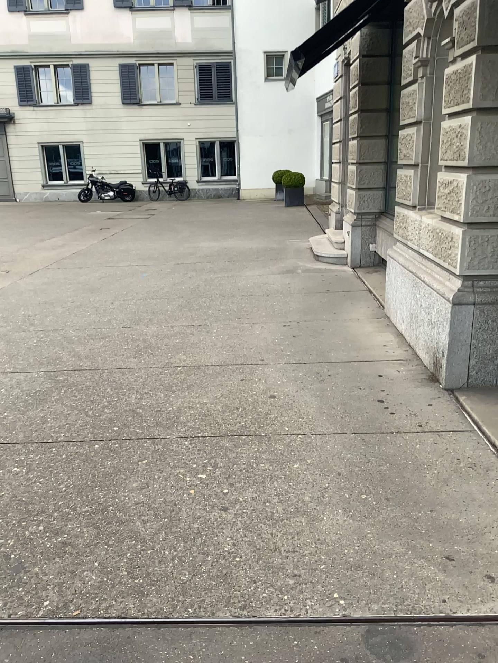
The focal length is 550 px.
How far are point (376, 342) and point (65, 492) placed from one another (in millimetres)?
2910

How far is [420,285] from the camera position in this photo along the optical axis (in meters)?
4.06

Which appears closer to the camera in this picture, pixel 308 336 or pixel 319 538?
pixel 319 538

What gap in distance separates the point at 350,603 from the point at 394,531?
465 mm

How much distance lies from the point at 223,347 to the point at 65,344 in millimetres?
1376

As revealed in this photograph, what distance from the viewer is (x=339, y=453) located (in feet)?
9.57

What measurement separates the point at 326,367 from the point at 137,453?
1.67 metres

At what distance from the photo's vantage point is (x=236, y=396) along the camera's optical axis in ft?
12.0

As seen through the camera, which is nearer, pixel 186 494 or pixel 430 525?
pixel 430 525

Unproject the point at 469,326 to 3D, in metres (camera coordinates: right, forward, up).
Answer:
(1.36, 3.40, -0.01)

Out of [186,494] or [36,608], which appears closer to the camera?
[36,608]

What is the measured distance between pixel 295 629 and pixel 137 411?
6.41 ft

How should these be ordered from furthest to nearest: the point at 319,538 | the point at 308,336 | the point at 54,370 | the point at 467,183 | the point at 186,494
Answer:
the point at 308,336 → the point at 54,370 → the point at 467,183 → the point at 186,494 → the point at 319,538

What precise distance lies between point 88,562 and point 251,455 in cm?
101

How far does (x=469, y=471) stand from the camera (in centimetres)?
271

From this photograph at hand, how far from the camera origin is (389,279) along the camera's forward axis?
4.72 meters

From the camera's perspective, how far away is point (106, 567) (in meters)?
2.15

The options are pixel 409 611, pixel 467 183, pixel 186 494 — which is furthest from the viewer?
pixel 467 183

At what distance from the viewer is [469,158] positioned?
10.4 feet

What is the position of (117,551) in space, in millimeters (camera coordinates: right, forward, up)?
(-529, 2232, -919)

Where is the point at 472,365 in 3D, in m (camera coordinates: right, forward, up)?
(1.44, 3.54, -0.26)

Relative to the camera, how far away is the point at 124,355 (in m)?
4.50

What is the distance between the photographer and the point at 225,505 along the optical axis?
8.22 feet
